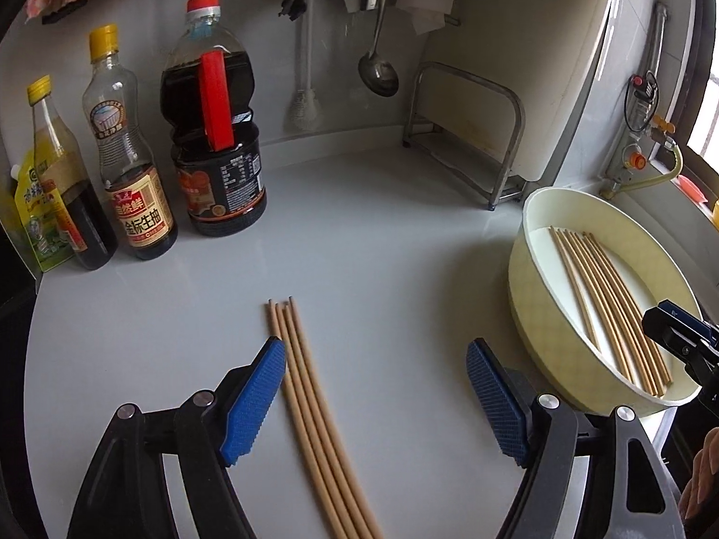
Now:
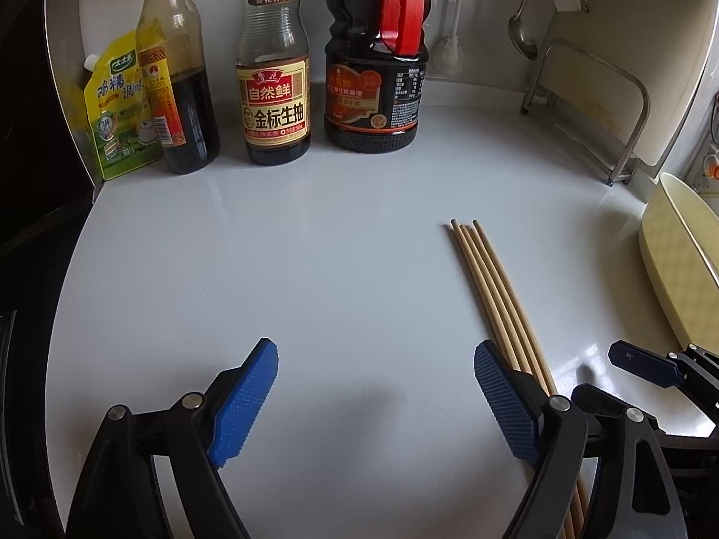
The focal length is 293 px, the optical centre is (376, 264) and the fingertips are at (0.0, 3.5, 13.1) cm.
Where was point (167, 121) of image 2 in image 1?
[70, 233]
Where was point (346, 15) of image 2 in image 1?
[173, 123]
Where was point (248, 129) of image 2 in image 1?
[126, 234]
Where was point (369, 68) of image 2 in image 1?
[196, 169]
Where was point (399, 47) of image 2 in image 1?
[214, 144]
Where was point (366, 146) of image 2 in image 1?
[217, 232]
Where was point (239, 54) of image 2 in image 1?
[103, 176]
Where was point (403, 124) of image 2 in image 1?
[242, 206]
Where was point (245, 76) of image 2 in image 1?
[110, 197]
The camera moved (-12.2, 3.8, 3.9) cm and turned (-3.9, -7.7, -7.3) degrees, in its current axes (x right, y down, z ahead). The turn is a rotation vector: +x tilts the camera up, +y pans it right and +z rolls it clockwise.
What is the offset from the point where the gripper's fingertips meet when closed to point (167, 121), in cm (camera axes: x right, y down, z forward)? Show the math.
Same point in image 1: (70, 233)
Lens distortion: too large to triangulate
Depth ≈ 19.1 cm
Right of the camera ≈ -18.9 cm
Down from the camera ≈ -12.9 cm
Offset = (right, down, depth) - fingertips = (-18.9, -12.9, 19.1) - (0.0, 3.5, 13.1) = (-18.9, -16.4, 6.0) cm
Between the fingers? no
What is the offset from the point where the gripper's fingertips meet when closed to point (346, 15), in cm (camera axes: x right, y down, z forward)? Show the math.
Same point in image 1: (173, 123)
Lens distortion: too large to triangulate
Depth ≈ 18.0 cm
Right of the camera ≈ -2.5 cm
Down from the camera ≈ -21.0 cm
Offset = (right, down, depth) - fingertips = (-2.5, -21.0, 18.0) - (0.0, 3.5, 13.1) = (-2.5, -24.5, 4.9) cm
Between the fingers? no
